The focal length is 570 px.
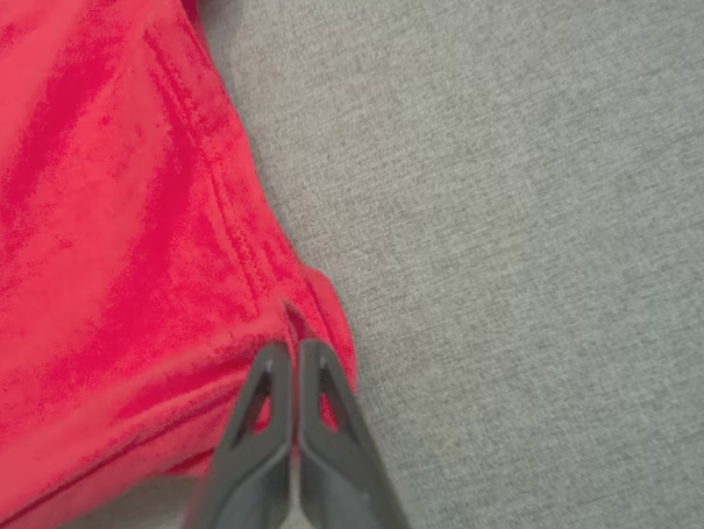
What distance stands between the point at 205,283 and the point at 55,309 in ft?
0.18

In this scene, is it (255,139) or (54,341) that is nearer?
(54,341)

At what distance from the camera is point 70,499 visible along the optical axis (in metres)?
0.15

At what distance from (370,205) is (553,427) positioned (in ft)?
0.27

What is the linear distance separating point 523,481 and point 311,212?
10.0 cm

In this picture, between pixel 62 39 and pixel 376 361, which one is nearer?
pixel 376 361

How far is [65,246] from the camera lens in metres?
0.20

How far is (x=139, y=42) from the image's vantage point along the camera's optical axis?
214mm

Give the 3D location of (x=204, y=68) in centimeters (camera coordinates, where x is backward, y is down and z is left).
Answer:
(-20.3, -6.9, 5.2)

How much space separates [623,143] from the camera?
182 mm

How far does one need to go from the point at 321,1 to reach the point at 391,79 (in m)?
0.05

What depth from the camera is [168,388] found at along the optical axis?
160 mm

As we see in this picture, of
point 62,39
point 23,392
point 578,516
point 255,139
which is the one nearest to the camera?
point 578,516

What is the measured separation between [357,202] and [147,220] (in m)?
0.07

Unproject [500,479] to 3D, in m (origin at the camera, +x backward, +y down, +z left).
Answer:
(-0.153, 0.057, -0.039)

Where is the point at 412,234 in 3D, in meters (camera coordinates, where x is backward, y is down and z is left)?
(-0.180, -0.009, -0.018)

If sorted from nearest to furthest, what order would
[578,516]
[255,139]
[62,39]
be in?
[578,516]
[255,139]
[62,39]

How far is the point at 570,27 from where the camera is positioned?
0.20 meters

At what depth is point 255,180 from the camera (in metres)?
0.19

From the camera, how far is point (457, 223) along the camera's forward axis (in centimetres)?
18.0

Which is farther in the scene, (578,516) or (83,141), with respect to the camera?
(83,141)

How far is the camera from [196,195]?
19.1cm

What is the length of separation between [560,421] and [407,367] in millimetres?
41
